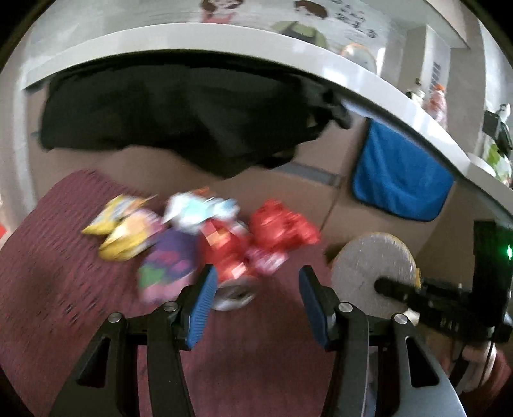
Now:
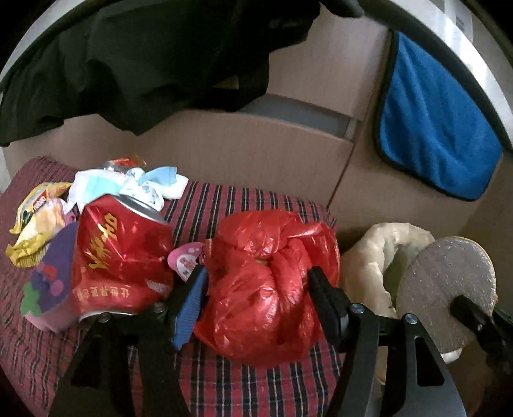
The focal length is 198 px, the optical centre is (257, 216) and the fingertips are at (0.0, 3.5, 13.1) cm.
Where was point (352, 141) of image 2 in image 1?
[338, 188]
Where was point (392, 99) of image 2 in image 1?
[362, 163]
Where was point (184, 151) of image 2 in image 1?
[239, 190]
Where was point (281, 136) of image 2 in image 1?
[296, 185]
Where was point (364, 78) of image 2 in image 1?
[347, 153]
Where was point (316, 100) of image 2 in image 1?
[318, 165]
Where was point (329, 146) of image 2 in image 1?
[323, 191]
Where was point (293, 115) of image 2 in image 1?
[304, 173]
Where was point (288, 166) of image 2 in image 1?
[298, 203]
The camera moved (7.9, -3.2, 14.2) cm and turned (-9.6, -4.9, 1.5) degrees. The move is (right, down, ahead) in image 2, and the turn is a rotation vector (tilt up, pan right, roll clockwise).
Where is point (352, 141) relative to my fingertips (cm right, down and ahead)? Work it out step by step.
Same point in image 1: (338, 188)
Lens distortion: too large to triangulate
Depth ≈ 20.1 cm
Right of the camera ≈ 11.2 cm
Down from the camera ≈ -8.9 cm
From the fingertips = (right, down, depth) - fingertips = (11.2, -8.9, 20.1) - (0.0, 3.5, 13.1) = (11.2, -12.4, 7.0) cm
Between the fingers? no
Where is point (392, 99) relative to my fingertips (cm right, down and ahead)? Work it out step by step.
Same point in image 1: (362, 163)
Lens distortion: too large to triangulate
Depth ≈ 14.4 cm
Right of the camera ≈ 14.3 cm
Down from the camera ≈ -12.4 cm
From the fingertips = (right, down, depth) - fingertips = (14.3, -12.4, 14.4) - (0.0, 3.5, 13.1) = (14.3, -15.9, 1.3) cm
Between the fingers? no
